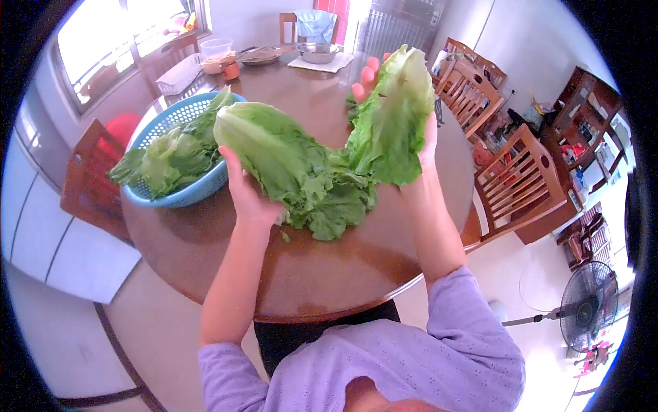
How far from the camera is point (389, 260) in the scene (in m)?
0.386

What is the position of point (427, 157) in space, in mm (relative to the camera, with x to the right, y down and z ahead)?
(134, -78, 233)

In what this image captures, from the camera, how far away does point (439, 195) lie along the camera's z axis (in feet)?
0.847

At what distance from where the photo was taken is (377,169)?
0.796 ft

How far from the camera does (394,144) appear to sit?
228 mm

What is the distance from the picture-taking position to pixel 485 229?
0.796m

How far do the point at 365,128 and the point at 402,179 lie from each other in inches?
2.95

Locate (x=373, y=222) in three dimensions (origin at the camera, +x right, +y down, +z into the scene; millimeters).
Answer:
(99, 6, 391)

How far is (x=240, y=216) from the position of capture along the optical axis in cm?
27.7

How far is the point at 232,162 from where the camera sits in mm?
248

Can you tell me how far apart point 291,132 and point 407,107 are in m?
0.149

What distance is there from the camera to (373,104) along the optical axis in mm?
219

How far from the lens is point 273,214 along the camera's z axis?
305 mm

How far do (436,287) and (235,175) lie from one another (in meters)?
0.345

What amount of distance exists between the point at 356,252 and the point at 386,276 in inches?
3.12

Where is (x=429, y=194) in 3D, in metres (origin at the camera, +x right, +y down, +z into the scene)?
(0.143, -0.032, 0.250)
